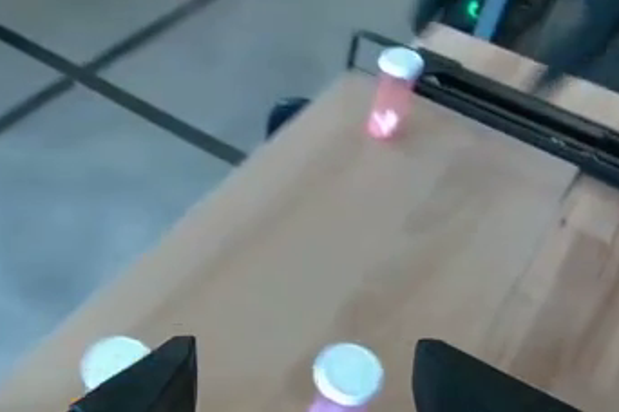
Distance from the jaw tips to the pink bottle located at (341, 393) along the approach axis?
115 mm.

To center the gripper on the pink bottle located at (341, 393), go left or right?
Right.

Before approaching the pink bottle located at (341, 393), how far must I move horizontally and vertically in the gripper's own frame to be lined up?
Right by 22 mm / down by 78 mm.

